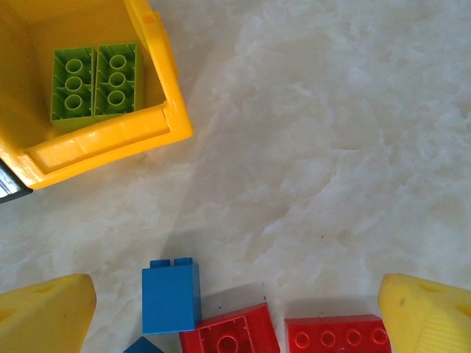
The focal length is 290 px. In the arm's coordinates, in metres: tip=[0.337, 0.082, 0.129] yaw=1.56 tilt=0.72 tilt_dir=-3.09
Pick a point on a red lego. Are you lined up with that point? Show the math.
Red lego: at (241, 331)
Going straight down, the gripper lands at: (244, 271)
Offset right in the picture: about -0.003 m
Offset up in the picture: about -0.035 m
Picture right, in the arm's axes = (cos(yaw), sin(yaw)) = (cos(1.56), sin(1.56)) = (0.011, 1.000)
Picture up, in the arm's axes = (-sin(yaw), cos(yaw)) = (-1.000, 0.011)
Move = offset right * picture right + offset up * picture up = -0.003 * (0.011, 1.000) + (-0.035) * (-1.000, 0.011) = (0.035, -0.003) m
Goal = tip + move = (0.337, 0.082) + (0.035, -0.003) = (0.372, 0.079) m
Length of the move = sqrt(0.035^2 + (-0.003)^2) = 0.035 m
Lined up (within 0.02 m)? 0.035 >= 0.02, so no
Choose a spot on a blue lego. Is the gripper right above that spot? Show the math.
Blue lego: at (171, 287)
Going straight down, the gripper lands at: (244, 271)
Offset right in the picture: about -0.045 m
Offset up in the picture: about -0.007 m
Picture right, in the arm's axes = (cos(yaw), sin(yaw)) = (cos(1.56), sin(1.56)) = (0.011, 1.000)
Picture up, in the arm's axes = (-sin(yaw), cos(yaw)) = (-1.000, 0.011)
Move = offset right * picture right + offset up * picture up = -0.045 * (0.011, 1.000) + (-0.007) * (-1.000, 0.011) = (0.007, -0.045) m
Goal = tip + move = (0.337, 0.082) + (0.007, -0.045) = (0.344, 0.037) m
Length of the move = sqrt(0.007^2 + (-0.045)^2) = 0.046 m
Lined up (within 0.02 m)? 0.046 >= 0.02, so no
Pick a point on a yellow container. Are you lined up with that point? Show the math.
Yellow container: at (43, 154)
Going straight down, the gripper lands at: (244, 271)
Offset right in the picture: about -0.131 m
Offset up in the picture: about 0.077 m
Picture right, in the arm's axes = (cos(yaw), sin(yaw)) = (cos(1.56), sin(1.56)) = (0.011, 1.000)
Picture up, in the arm's axes = (-sin(yaw), cos(yaw)) = (-1.000, 0.011)
Move = offset right * picture right + offset up * picture up = -0.131 * (0.011, 1.000) + 0.077 * (-1.000, 0.011) = (-0.078, -0.130) m
Goal = tip + move = (0.337, 0.082) + (-0.078, -0.130) = (0.259, -0.048) m
Length of the move = sqrt((-0.078)^2 + (-0.130)^2) = 0.152 m
Lined up (within 0.02 m)? 0.152 >= 0.02, so no
